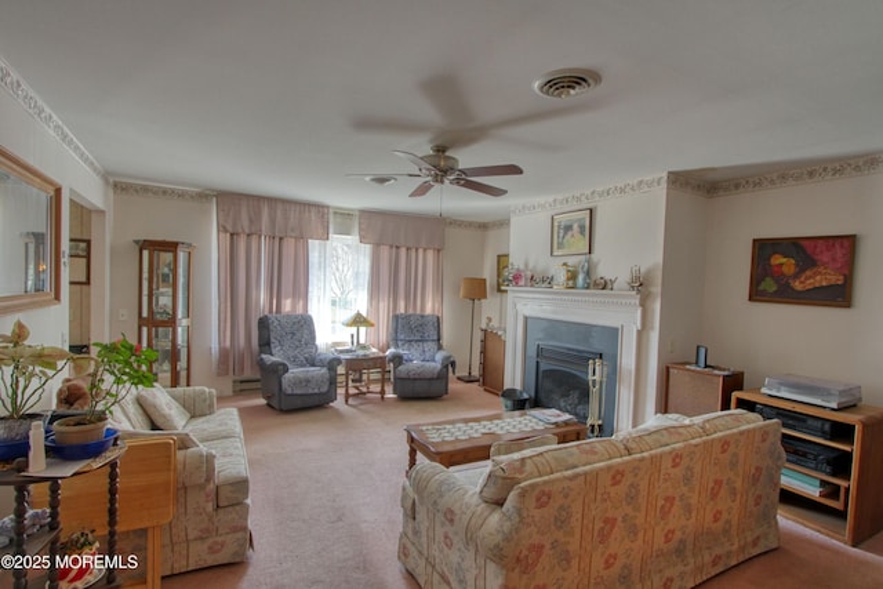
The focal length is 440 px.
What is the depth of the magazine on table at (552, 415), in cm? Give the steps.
Edges: (530, 416), (574, 416)
Physical span ≈ 33.7 cm
Span in the image = 574 − 530 = 44 px
Depth = focal length × physical span ÷ span in the image = 440 × 33.7 ÷ 44 = 337.0 cm
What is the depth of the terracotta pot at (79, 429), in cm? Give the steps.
Edges: (53, 432), (106, 425)
Physical span ≈ 18.5 cm
Span in the image = √((106 − 53)² + (432 − 425)²) = 53 px
Depth = focal length × physical span ÷ span in the image = 440 × 18.5 ÷ 53 = 153.6 cm
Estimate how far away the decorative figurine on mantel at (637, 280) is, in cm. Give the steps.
Edges: (638, 265), (635, 292)
Physical span ≈ 23.3 cm
Span in the image = √((638 − 635)² + (292 − 265)²) = 27 px
Depth = focal length × physical span ÷ span in the image = 440 × 23.3 ÷ 27 = 379.7 cm
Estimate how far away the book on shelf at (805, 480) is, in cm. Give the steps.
Edges: (781, 473), (834, 492)
Physical span ≈ 36.1 cm
Span in the image = √((834 − 781)² + (492 − 473)²) = 56 px
Depth = focal length × physical span ÷ span in the image = 440 × 36.1 ÷ 56 = 283.6 cm
